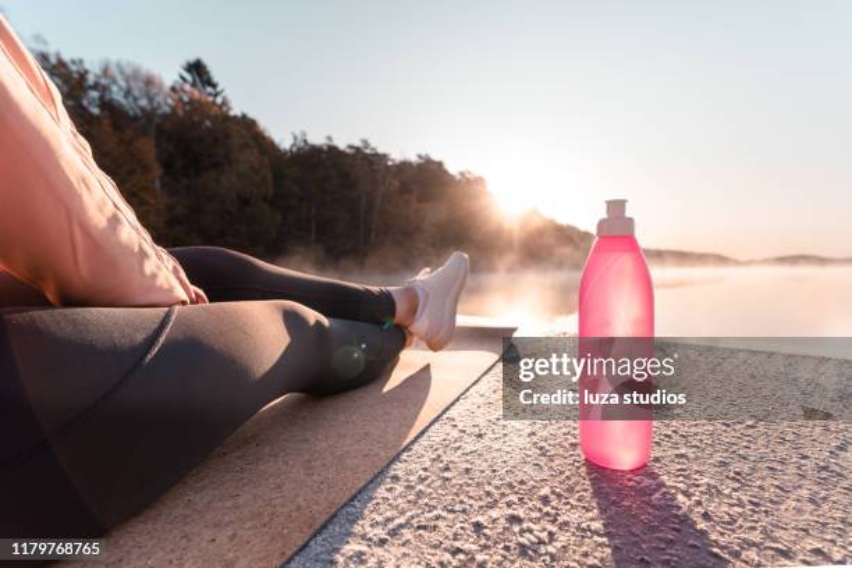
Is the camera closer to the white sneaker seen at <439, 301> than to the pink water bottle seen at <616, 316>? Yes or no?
No.

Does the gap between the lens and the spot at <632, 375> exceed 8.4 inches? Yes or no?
Yes.

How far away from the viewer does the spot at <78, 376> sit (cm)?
About 37.3 centimeters.

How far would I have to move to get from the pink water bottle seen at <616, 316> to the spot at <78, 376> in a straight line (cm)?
About 49.9 centimeters.

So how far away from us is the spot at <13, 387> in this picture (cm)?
About 35.1 centimeters.

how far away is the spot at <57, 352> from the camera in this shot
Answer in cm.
About 36.8 centimeters.

